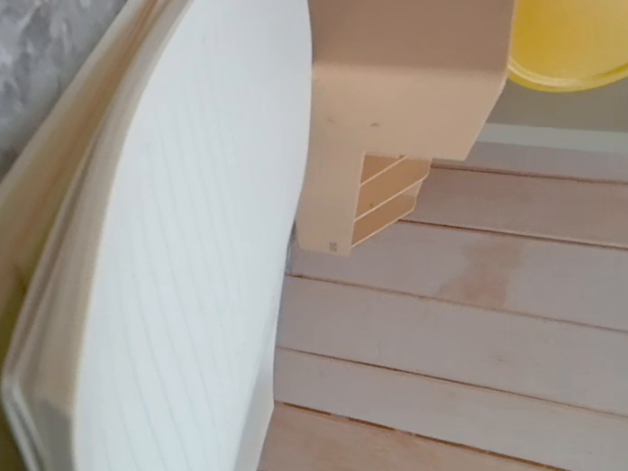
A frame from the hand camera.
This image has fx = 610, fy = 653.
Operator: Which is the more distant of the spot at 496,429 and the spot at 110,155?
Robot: the spot at 496,429
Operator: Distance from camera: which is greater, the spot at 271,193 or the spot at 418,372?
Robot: the spot at 418,372
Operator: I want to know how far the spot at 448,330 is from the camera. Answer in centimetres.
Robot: about 65 centimetres
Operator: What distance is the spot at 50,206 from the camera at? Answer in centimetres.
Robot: about 9 centimetres
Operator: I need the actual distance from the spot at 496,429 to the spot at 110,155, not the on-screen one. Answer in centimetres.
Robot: about 59 centimetres
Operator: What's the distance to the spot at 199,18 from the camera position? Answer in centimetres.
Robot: about 13 centimetres
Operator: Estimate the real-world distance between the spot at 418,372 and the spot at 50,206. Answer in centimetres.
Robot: about 58 centimetres
